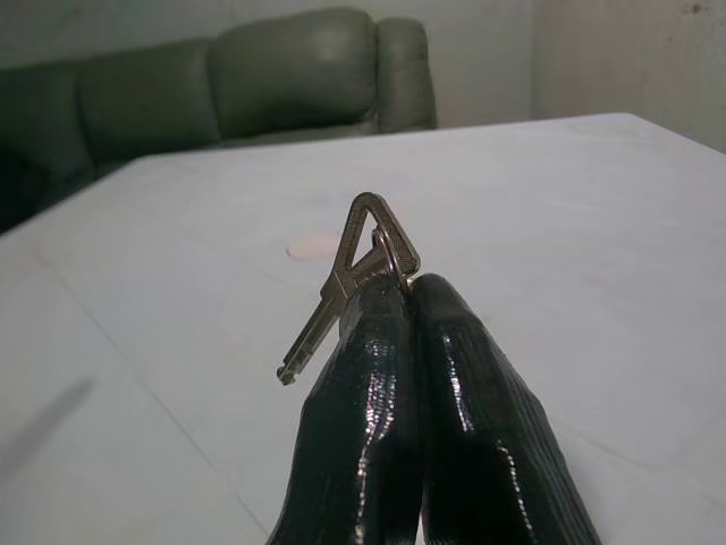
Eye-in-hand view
does the camera sit more than 40 centimeters from the spot at (253, 509)
Return a boolean.
false
Distance of the spot at (705, 19) from the lens? Reply in plain English.
Looking through the camera, the spot at (705, 19) is about 67.0 centimeters away.
the depth at the spot at (518, 212)? Reply in plain English.
From the lens, the spot at (518, 212) is about 38.4 centimeters away.
Looking at this photo, would you say the spot at (376, 355) is nearer to the camera than the spot at (592, 269)? Return a boolean.
true
Check whether the distance from the camera to the spot at (650, 237) is below 44 centimeters. Return a boolean.
true
I'm wondering how far the spot at (253, 509) is from the spot at (574, 248). Reply in plain English.
The straight-line distance between the spot at (574, 248) and the spot at (253, 509) is 26.0 centimeters.
